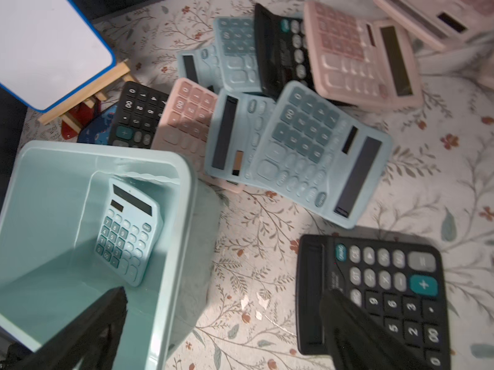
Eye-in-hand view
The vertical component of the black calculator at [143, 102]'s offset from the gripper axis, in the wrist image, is 44 mm up.
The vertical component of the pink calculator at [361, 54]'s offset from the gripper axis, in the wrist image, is 104 mm up.
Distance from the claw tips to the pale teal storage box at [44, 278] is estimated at 371 mm.
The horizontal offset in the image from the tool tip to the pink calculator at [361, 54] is 162 mm to the right.
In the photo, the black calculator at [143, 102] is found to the left of the gripper.
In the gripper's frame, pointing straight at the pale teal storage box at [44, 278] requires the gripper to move down.
